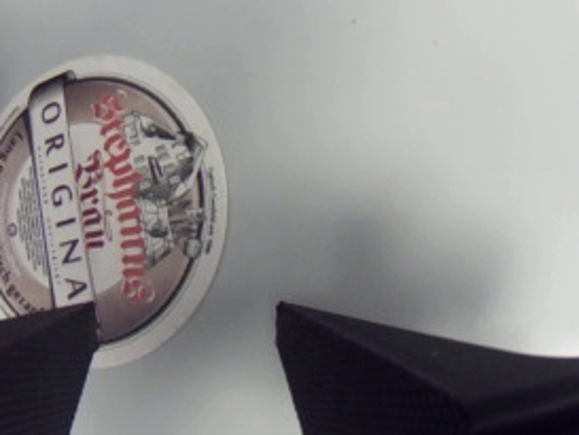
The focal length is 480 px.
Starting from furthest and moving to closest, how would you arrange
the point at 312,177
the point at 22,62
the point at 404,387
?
the point at 22,62
the point at 312,177
the point at 404,387

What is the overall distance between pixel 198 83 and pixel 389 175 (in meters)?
0.06

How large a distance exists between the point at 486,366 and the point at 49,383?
0.287ft

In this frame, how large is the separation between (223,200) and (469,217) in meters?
0.07

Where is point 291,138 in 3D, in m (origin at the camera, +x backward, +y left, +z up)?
(-0.131, -0.001, 0.021)

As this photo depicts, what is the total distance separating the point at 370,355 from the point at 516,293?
55 millimetres

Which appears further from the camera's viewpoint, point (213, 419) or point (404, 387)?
point (213, 419)

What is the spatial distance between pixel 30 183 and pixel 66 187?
0.052 feet

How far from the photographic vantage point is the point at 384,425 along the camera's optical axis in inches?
3.12

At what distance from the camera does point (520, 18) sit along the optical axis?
0.393 feet

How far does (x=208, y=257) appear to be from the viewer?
0.436 ft

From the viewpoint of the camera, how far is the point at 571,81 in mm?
116

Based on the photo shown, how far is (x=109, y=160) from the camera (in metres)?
0.14

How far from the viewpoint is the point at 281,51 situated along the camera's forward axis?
5.23 inches

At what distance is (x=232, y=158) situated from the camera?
0.438ft

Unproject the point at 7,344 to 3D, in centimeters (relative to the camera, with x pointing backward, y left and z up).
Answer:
(-7.2, 4.8, -2.3)

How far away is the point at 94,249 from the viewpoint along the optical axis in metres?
0.14

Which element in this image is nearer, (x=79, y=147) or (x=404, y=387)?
(x=404, y=387)

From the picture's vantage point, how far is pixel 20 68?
15.1 cm

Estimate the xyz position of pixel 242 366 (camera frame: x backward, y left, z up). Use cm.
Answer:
(-12.9, 1.2, -4.1)

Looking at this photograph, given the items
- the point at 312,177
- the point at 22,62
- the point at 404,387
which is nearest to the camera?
the point at 404,387

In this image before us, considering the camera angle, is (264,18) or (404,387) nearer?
(404,387)

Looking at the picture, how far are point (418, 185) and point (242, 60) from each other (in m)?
0.06
